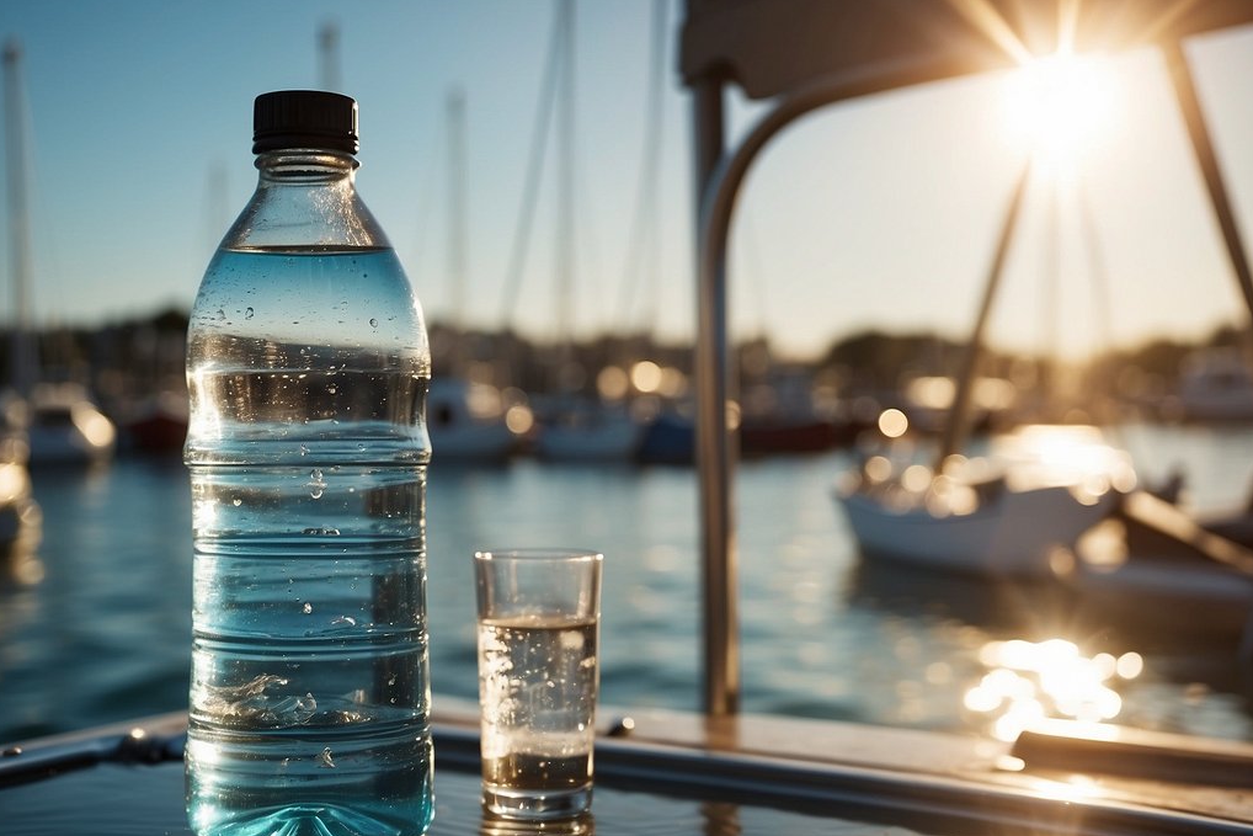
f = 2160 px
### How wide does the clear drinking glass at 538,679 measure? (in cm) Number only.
3.8

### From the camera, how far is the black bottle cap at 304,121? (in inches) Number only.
26.8

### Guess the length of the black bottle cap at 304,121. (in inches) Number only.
1.3

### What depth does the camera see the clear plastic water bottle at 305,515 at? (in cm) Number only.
70.2

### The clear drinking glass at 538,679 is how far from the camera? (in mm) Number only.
697

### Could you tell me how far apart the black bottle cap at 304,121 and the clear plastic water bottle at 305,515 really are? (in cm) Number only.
12.6

